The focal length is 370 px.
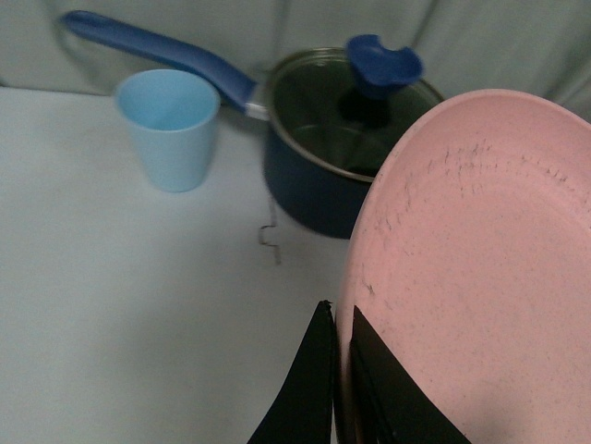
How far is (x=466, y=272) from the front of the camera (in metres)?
0.139

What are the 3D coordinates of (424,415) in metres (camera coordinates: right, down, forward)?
(0.022, 0.033, 0.064)

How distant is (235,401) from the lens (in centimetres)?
24.6

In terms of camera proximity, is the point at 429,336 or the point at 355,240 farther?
the point at 429,336

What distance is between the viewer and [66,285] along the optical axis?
0.905 ft

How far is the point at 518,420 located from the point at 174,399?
201 millimetres

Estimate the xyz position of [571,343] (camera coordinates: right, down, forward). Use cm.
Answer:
(11.2, 4.7, 14.9)

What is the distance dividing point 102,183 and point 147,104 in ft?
0.280

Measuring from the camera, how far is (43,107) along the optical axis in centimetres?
36.8

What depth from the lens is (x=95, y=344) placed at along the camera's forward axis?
255 millimetres

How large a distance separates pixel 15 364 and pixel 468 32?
45.4 centimetres

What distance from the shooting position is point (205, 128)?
0.283 metres

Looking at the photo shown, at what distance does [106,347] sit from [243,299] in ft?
0.332

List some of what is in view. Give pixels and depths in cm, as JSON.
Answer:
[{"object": "pink plate", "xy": [479, 269], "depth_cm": 14.3}]

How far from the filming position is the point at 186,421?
0.235 meters

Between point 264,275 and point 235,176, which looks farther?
point 235,176

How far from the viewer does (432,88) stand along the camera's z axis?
13.59 inches

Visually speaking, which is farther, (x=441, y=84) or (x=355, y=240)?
(x=441, y=84)
